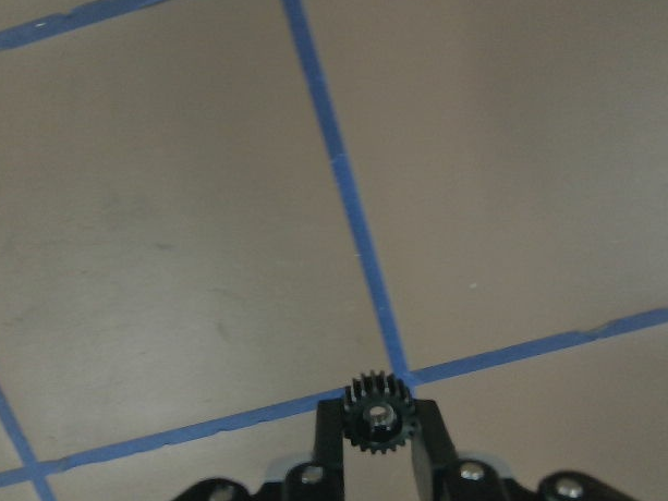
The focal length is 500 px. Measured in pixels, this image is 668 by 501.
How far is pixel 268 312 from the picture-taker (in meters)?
0.294

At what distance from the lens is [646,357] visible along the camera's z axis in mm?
298

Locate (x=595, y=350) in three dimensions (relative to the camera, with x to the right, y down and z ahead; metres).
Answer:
(0.156, 0.059, 0.297)

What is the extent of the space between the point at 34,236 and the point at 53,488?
0.539 feet

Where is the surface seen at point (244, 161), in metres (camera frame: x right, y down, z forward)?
(-0.048, -0.048, 0.273)

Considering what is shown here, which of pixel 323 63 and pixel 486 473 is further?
pixel 323 63

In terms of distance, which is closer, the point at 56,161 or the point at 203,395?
the point at 56,161

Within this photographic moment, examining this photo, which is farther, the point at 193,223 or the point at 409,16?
the point at 193,223

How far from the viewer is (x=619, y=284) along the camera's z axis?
28.8cm

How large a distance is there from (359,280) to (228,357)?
0.091m

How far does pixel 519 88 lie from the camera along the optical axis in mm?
263

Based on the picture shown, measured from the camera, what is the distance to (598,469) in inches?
12.44

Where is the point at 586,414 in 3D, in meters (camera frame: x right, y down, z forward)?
(0.155, 0.101, 0.307)

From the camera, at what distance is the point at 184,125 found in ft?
0.884

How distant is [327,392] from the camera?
0.305 m

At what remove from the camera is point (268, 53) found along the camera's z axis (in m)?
0.260

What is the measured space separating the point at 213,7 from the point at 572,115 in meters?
0.196

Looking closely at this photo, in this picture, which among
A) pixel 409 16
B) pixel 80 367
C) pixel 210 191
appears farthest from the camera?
pixel 80 367

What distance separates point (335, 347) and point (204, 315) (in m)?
0.079

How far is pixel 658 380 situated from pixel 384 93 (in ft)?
0.782

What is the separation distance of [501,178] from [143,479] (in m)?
0.285

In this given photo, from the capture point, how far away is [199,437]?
0.313 m

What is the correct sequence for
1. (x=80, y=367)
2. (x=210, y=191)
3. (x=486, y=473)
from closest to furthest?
(x=486, y=473), (x=210, y=191), (x=80, y=367)
